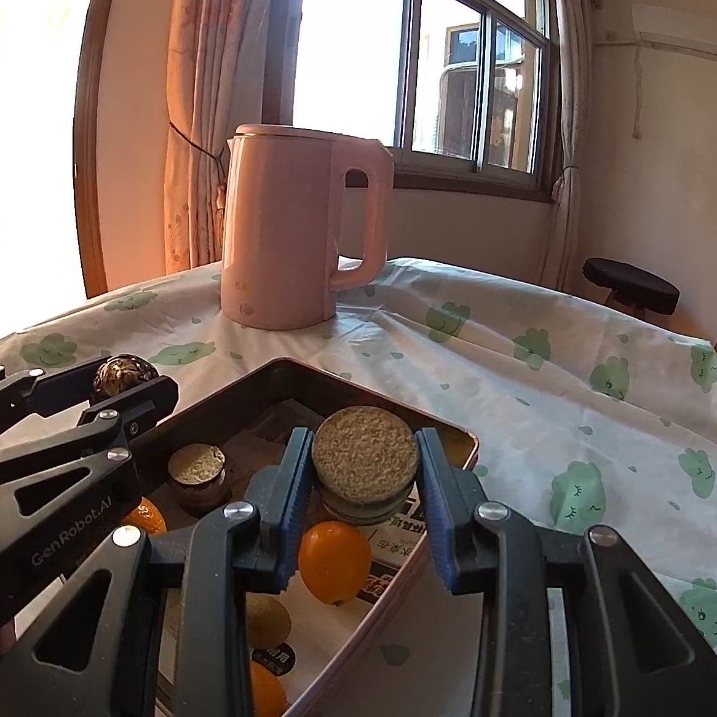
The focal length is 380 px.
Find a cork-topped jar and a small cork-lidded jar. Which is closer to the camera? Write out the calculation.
Cork-topped jar: at (364, 459), depth ≈ 10.3 cm
Small cork-lidded jar: at (197, 475), depth ≈ 17.6 cm
Depths: 10.3 < 17.6
Closer: cork-topped jar
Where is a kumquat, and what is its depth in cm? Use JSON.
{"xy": [336, 561], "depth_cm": 14.3}
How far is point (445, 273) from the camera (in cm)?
43.7
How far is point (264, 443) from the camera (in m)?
0.243
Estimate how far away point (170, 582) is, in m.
0.062
